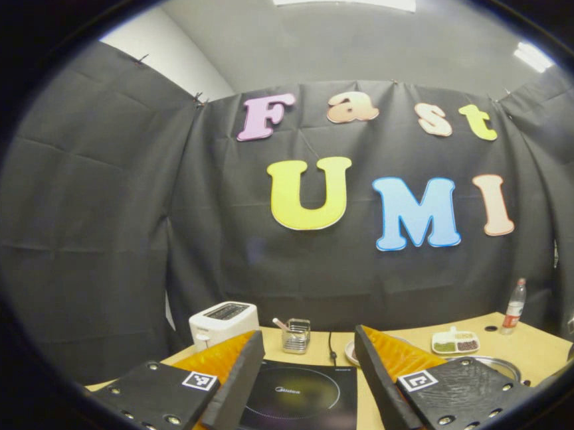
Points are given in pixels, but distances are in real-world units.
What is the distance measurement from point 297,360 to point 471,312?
0.77 m

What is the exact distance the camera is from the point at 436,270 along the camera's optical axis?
2.153 ft

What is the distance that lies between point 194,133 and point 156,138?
0.24m

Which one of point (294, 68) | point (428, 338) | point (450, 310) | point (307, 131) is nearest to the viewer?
point (428, 338)

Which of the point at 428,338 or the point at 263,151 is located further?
the point at 263,151

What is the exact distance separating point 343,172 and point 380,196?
186 mm

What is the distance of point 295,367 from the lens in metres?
0.39

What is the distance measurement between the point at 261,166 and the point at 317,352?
0.87 meters

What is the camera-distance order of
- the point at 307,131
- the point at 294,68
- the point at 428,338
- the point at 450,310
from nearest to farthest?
the point at 428,338
the point at 450,310
the point at 307,131
the point at 294,68

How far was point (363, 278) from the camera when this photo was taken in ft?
2.39

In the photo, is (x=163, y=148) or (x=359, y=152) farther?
(x=163, y=148)

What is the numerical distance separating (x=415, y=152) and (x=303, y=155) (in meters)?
0.50

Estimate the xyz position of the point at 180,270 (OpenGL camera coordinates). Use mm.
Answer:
(-507, -283, -877)

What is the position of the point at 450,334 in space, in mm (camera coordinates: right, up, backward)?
(554, -467, -451)

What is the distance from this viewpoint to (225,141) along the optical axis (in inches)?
40.08

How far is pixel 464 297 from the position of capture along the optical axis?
0.59 meters

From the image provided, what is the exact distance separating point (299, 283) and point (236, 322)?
0.35 metres

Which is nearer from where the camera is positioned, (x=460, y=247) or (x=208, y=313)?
(x=208, y=313)

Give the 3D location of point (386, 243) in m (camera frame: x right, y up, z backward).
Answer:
(0.375, -0.119, -0.736)

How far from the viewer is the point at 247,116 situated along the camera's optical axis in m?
1.04

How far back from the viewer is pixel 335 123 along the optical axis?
89.6cm

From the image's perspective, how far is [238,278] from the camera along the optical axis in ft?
2.77

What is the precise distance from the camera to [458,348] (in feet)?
1.14
